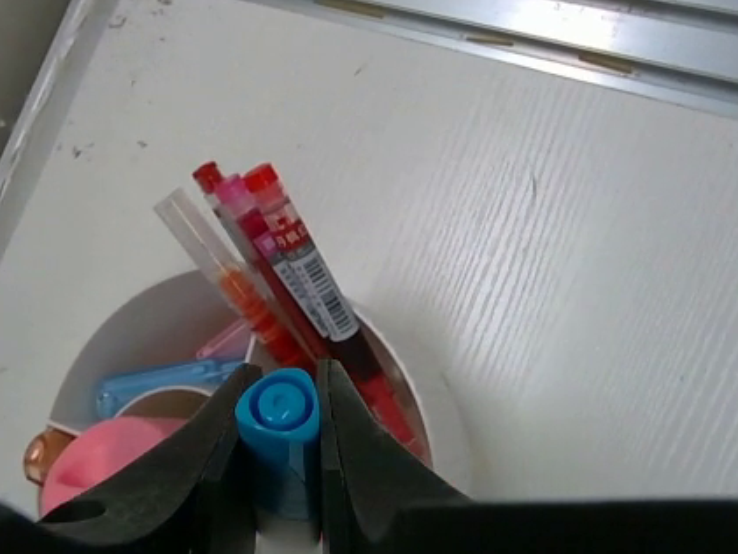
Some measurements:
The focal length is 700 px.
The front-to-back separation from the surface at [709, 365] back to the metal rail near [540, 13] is 0.064 meters.
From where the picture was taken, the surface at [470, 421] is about 0.292 meters away.
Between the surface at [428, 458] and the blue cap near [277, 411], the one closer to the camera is the blue cap near [277, 411].
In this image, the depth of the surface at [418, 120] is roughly 0.328 meters.
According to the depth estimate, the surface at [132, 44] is 0.393 meters from the camera.
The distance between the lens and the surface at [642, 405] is 0.275 meters.
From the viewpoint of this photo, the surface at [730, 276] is 0.276 meters away.
